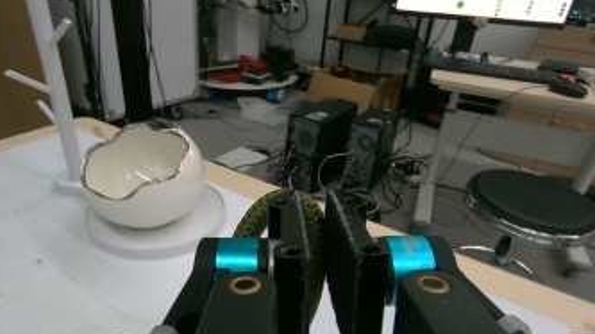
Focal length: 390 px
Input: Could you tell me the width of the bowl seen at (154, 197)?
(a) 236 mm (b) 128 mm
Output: (b)
